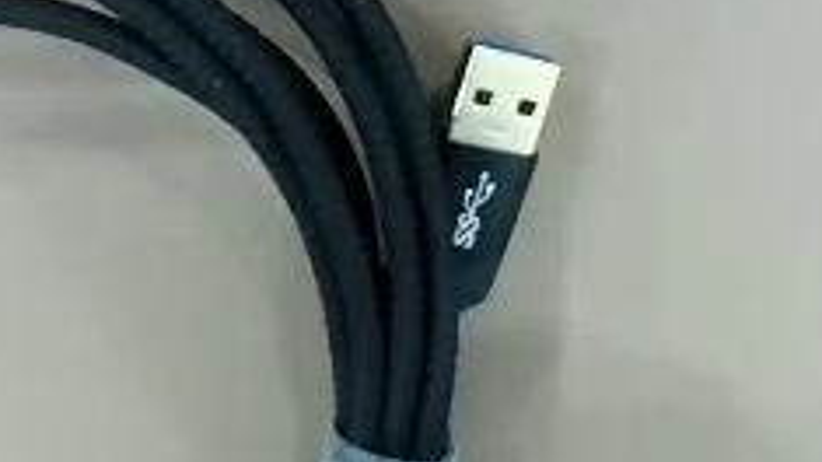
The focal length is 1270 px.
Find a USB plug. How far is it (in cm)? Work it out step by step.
Pixel: (498, 103)
Opposite edges: (455, 267), (515, 51)
Apparent size = √((515 − 455)² + (267 − 51)²) = 224 px
True size ≈ 2.9 cm
Depth = focal length × true size / apparent size = 1270 × 2.9 / 224 = 16.4 cm
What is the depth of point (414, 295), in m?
0.156
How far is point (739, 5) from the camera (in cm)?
15.5
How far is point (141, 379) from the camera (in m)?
0.184
